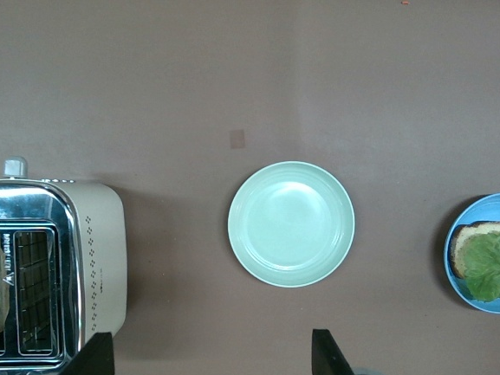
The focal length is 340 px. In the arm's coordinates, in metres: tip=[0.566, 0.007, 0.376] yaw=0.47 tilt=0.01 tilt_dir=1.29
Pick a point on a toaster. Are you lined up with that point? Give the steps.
Toaster: at (94, 251)
Where the gripper would land: (228, 232)
Error right in the image: about -0.160 m
Error up in the image: about -0.004 m
Image right, in the arm's axes = (cos(yaw), sin(yaw)) = (cos(0.47), sin(0.47)) = (0.892, 0.453)
Image up, in the arm's axes = (-sin(yaw), cos(yaw)) = (-0.453, 0.892)
Move = error right * image right + error up * image up = -0.160 * (0.892, 0.453) + (-0.004) * (-0.453, 0.892) = (-0.141, -0.076) m
Goal = tip + move = (0.566, 0.007) + (-0.141, -0.076) = (0.425, -0.069) m
Distance to move = sqrt((-0.141)^2 + (-0.076)^2) = 0.160 m
Lined up (within 0.02 m)? 0.160 >= 0.02, so no
